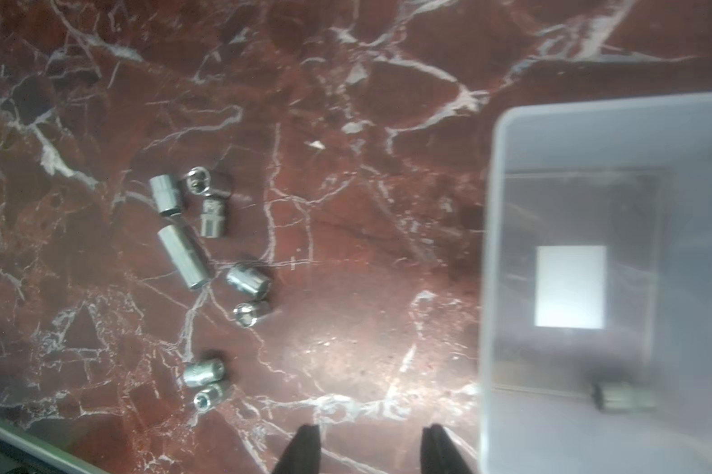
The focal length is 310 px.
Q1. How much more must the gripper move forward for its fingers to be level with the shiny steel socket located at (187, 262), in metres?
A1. Approx. 0.141 m

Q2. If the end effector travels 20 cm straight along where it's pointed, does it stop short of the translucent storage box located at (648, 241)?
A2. Nope

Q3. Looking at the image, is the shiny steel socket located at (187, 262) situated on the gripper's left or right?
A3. Left

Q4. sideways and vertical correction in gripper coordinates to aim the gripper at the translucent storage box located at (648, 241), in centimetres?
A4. 15.5 cm right, 2.3 cm up

